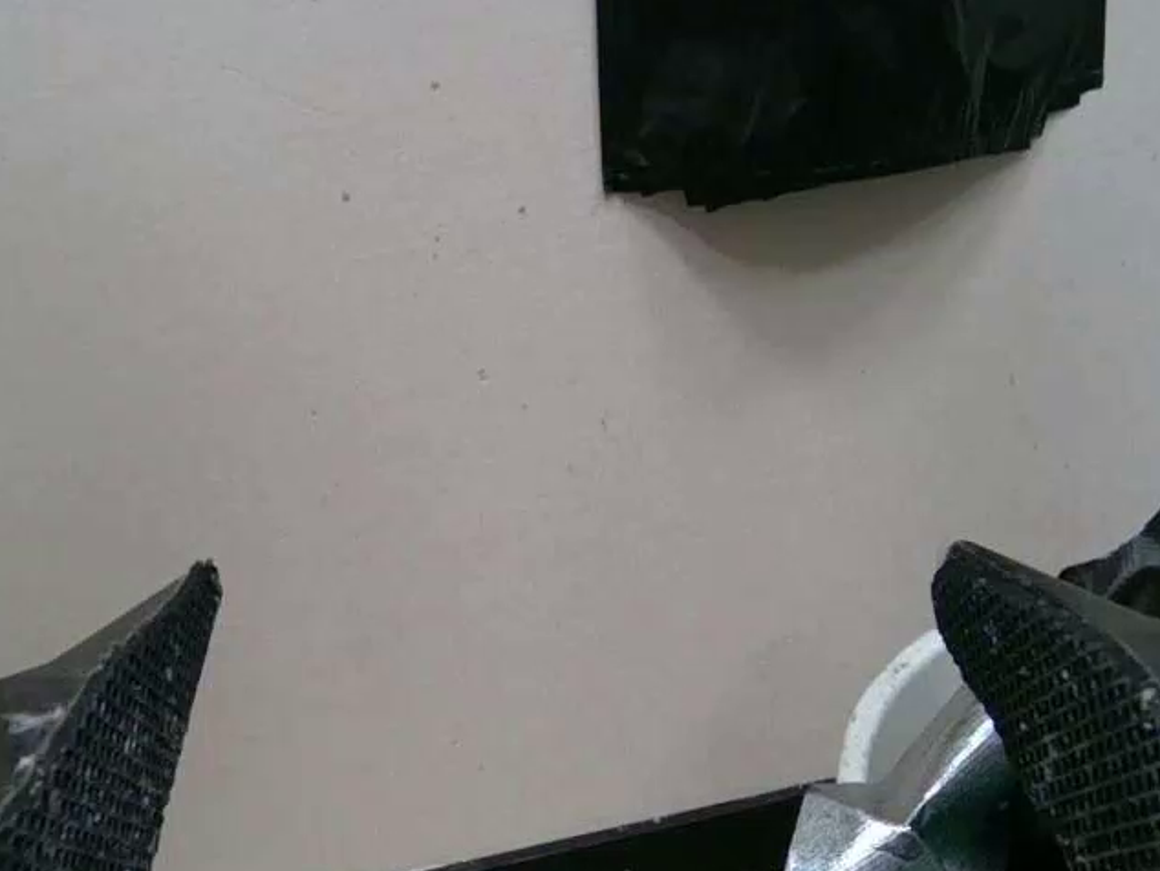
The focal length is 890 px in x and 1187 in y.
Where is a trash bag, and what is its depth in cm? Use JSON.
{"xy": [827, 10], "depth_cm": 49.9}
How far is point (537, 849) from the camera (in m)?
0.667
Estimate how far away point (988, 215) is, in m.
0.574
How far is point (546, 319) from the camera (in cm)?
57.2
